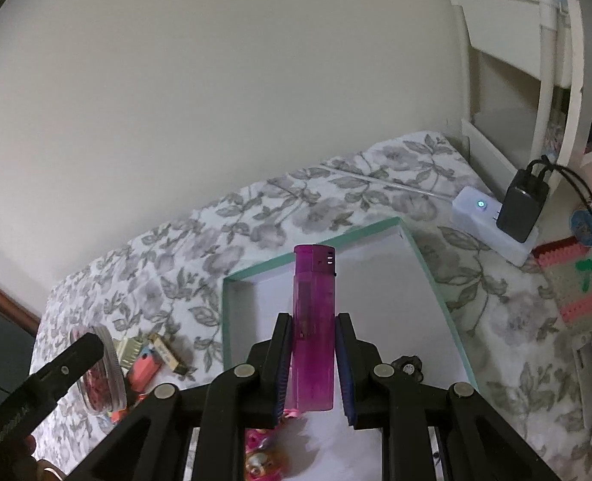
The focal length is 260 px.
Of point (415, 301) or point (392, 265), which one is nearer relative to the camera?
point (415, 301)

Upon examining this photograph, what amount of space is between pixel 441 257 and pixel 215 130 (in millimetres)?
396

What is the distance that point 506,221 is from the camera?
211 millimetres

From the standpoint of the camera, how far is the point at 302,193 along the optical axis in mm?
412

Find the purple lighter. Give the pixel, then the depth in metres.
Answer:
[312, 327], 0.110 metres

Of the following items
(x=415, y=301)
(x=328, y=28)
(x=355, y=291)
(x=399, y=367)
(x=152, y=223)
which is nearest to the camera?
(x=399, y=367)

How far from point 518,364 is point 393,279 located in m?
0.169

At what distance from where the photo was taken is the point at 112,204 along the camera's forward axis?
495 mm

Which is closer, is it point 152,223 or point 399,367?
point 399,367

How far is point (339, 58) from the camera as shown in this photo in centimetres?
33.8

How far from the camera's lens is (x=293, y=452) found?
194mm

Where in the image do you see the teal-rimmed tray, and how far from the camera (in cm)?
[430, 280], 23.3 cm

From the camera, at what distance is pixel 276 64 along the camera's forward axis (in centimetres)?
34.3

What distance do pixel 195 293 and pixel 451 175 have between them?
415 millimetres

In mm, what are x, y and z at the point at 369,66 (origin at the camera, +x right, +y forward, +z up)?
(113, 346, 282)

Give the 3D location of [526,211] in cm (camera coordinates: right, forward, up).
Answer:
(21.8, 18.0, 3.0)

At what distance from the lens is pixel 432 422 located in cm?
5.7

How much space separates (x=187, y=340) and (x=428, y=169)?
0.426m

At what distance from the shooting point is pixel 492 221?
237 mm
